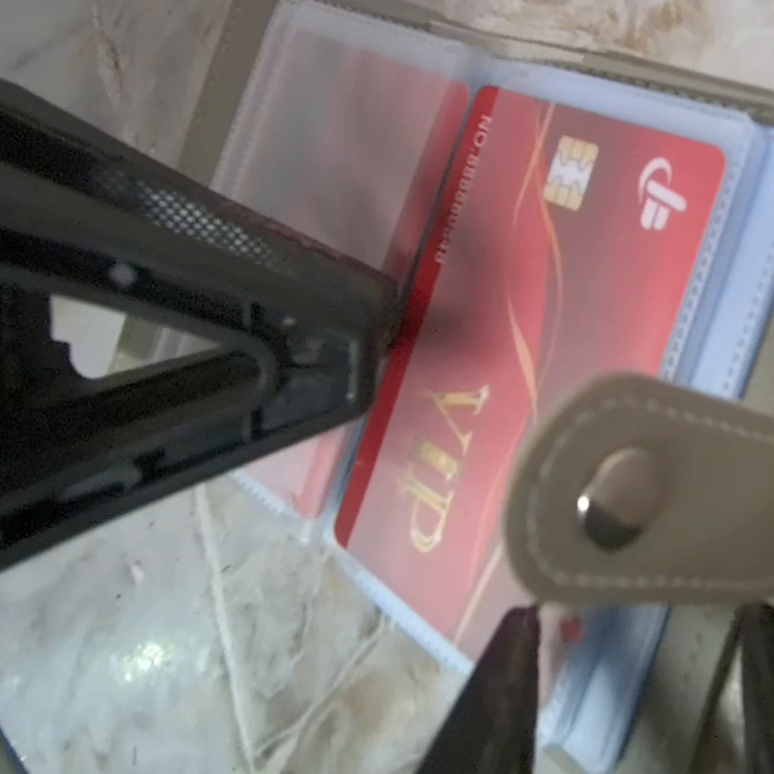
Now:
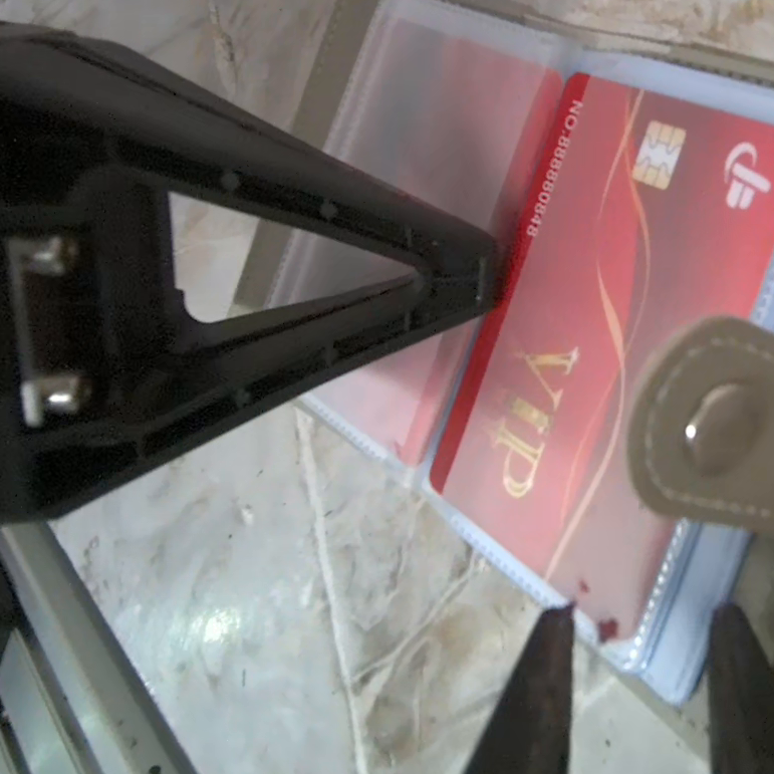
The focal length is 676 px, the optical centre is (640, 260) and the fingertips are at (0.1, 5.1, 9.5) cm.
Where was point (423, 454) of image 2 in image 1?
[322, 504]
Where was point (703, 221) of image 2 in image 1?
[617, 244]
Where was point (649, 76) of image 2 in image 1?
[559, 88]
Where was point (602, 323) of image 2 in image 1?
[513, 358]
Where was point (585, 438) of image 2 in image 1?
[497, 485]
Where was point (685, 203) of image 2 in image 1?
[598, 224]
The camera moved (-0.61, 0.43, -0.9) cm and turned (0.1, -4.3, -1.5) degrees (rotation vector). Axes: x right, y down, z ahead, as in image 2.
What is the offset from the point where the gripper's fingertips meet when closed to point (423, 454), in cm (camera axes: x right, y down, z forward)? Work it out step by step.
Same point in image 1: (322, 504)
Lens distortion: small
Without the rotation = (322, 504) rotated by (-0.1, 4.3, 1.5) degrees = (376, 490)
Disparity in x = 376 − 423 = -47 px
Pixels from centre = 376 − 640 = -264 px
Depth = (focal length × move right − pixels from centre × move ahead) ÷ disparity = (676 × (-0.61) − (-264) × (-0.9)) ÷ (-47) = (-412.36 − 237.6) ÷ (-47) = -649.96 ÷ (-47) = 13.8 cm
Right of the camera ≈ -4.4 cm
Down from the camera ≈ 3.7 cm
From the fingertips = (right, down, depth) − fingertips = (-4.4, 3.7, 13.8) − (0.1, 5.1, 9.5) = (-4.5, -1.4, 4.3) cm
Between the fingers? no
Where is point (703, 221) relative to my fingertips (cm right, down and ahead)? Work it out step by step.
Same point in image 1: (617, 244)
Lens distortion: small
Without the rotation = (617, 244) rotated by (-0.1, 4.3, 1.5) degrees = (668, 245)
Disparity in x = 668 − 703 = -35 px
Pixels from centre = 668 − 640 = 28 px
Depth = (focal length × move right − pixels from centre × move ahead) ÷ disparity = (676 × (-0.61) − 28 × (-0.9)) ÷ (-35) = (-412.36 − (-25.2)) ÷ (-35) = -387.16 ÷ (-35) = 11.1 cm
Right of the camera = (x − centre x) × depth ÷ focal length = (703 − 640) × 11.1 ÷ 676 = 1.0 cm
Down from the camera = (y − centre y) × depth ÷ focal length = (221 − 260) × 11.1 ÷ 676 = -0.6 cm
From the fingertips = (right, down, depth) − fingertips = (1.0, -0.6, 11.1) − (0.1, 5.1, 9.5) = (0.9, -5.7, 1.6) cm
Between the fingers? no
